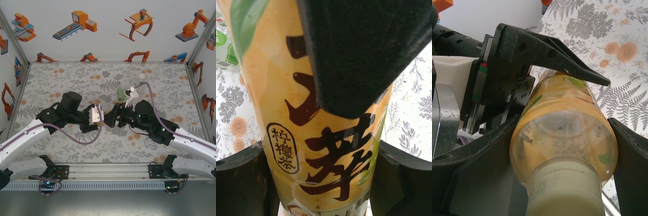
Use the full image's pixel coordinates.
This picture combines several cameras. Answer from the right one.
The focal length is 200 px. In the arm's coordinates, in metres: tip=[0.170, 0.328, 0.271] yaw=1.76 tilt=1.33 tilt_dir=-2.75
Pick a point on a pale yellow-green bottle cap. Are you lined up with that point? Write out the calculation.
Pale yellow-green bottle cap: at (563, 190)
Going straight down, the gripper lands at: (564, 120)
Error right in the image ≈ 0.039 m
Error up in the image ≈ -0.043 m
Image right, in the arm's axes = (cos(yaw), sin(yaw)) = (cos(1.76), sin(1.76)) = (-0.188, 0.982)
Image up, in the arm's axes = (-sin(yaw), cos(yaw)) = (-0.982, -0.188)
Move = error right × image right + error up × image up = 0.039 × (-0.188, 0.982) + (-0.043) × (-0.982, -0.188) = (0.035, 0.046) m
Target = tip + move = (0.170, 0.328) + (0.035, 0.046) = (0.205, 0.374) m
Distance to move = √(0.035² + 0.046²) = 0.058 m
Lined up (within 0.02 m)? 0.058 ≥ 0.02, so no
